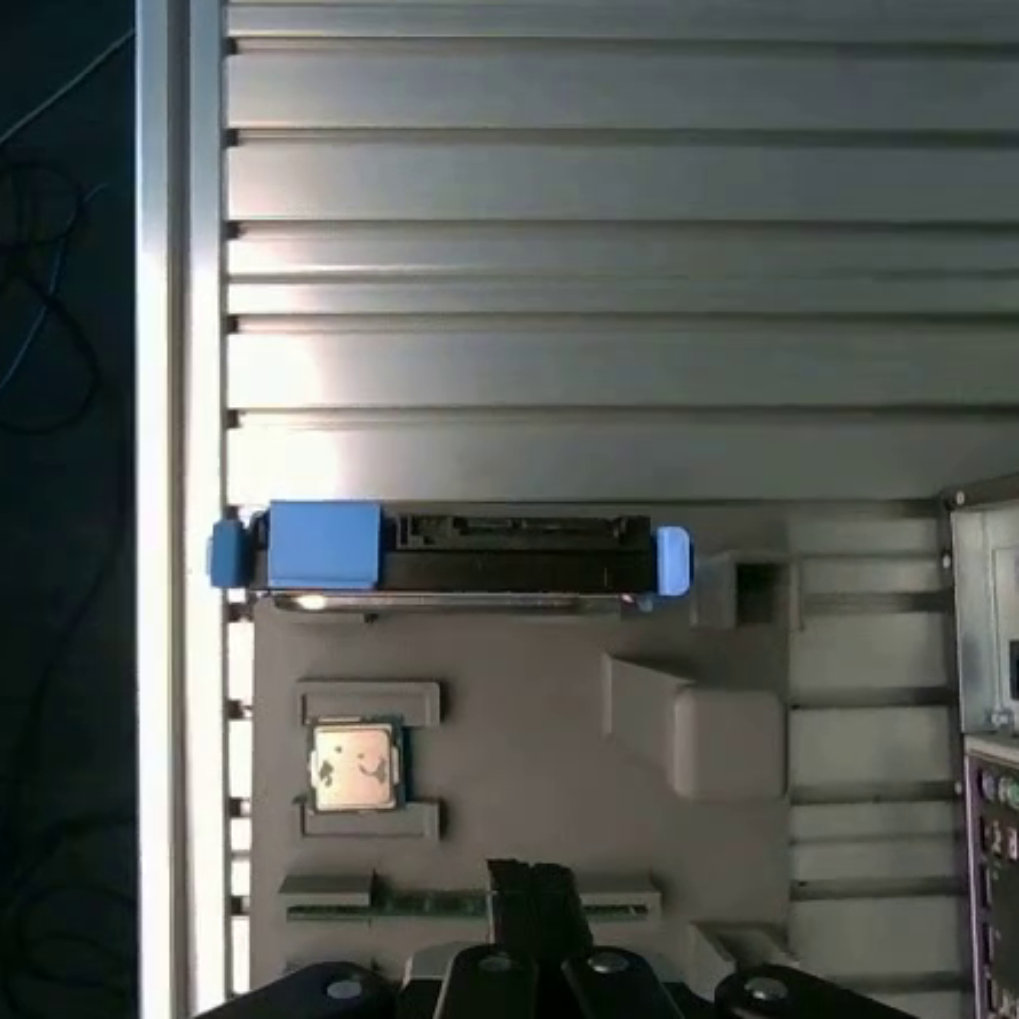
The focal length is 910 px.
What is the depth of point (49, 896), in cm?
116.5
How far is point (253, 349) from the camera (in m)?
0.37
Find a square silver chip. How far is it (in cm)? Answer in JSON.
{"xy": [356, 756], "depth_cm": 35.1}
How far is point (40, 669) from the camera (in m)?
1.17
